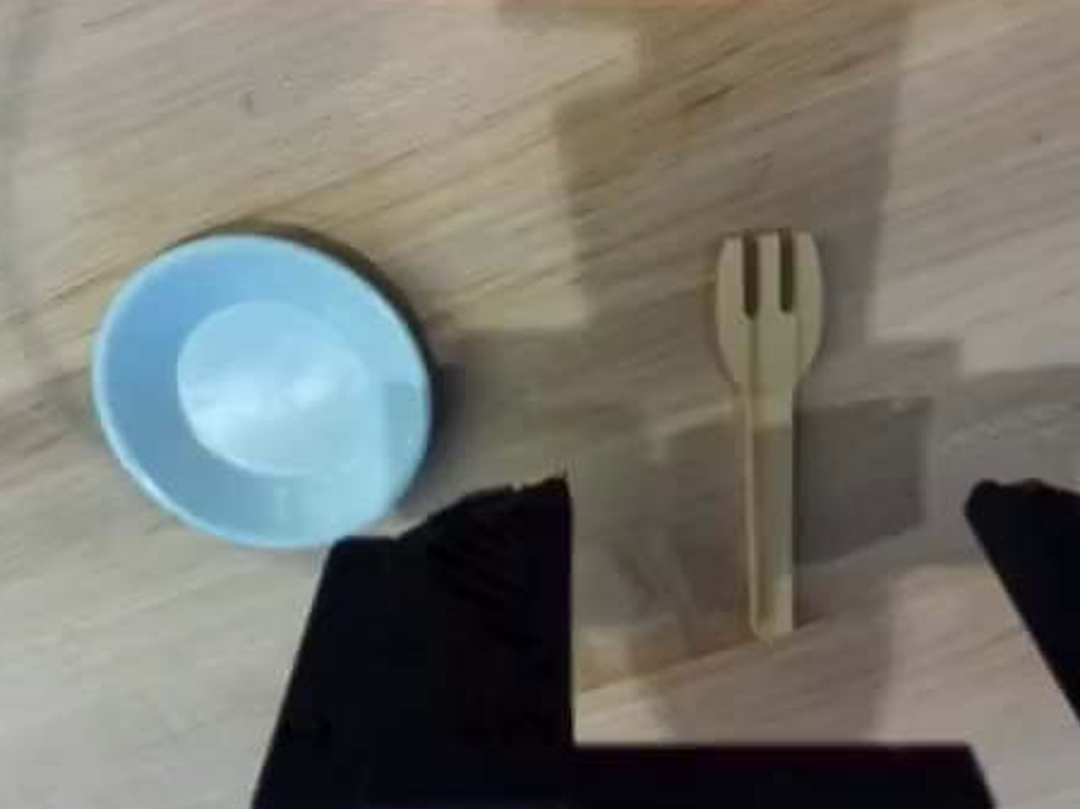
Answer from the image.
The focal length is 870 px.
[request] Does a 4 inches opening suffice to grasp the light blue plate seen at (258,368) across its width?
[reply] Yep.
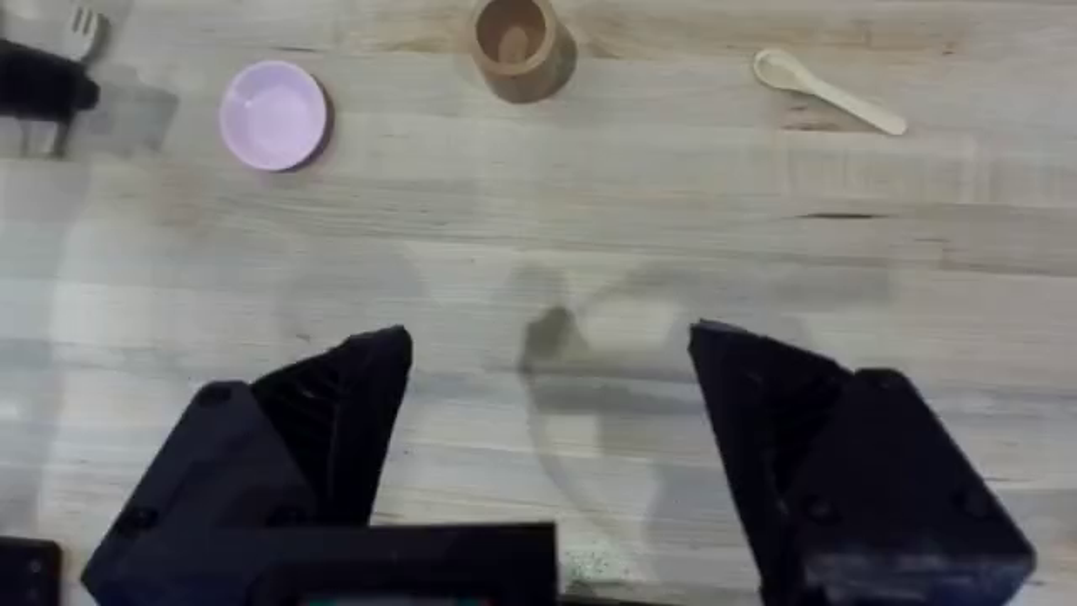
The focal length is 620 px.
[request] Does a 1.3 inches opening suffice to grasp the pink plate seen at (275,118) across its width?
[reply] Nope.
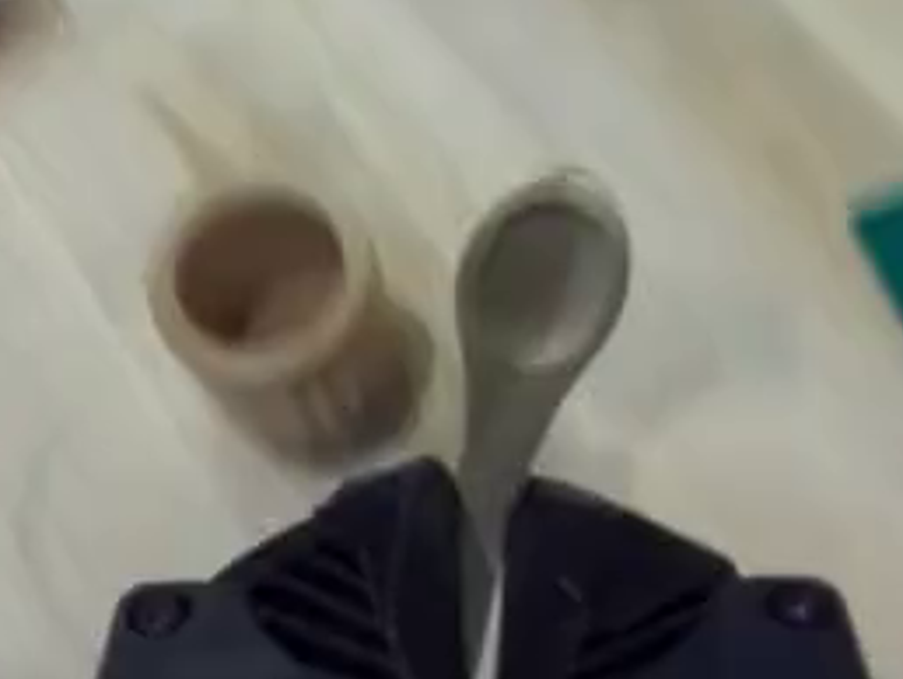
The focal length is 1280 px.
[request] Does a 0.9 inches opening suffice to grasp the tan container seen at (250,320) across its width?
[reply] Nope.
